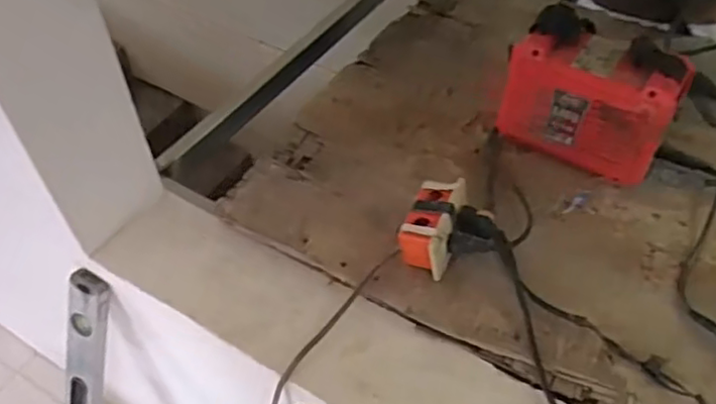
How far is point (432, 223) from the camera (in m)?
0.79
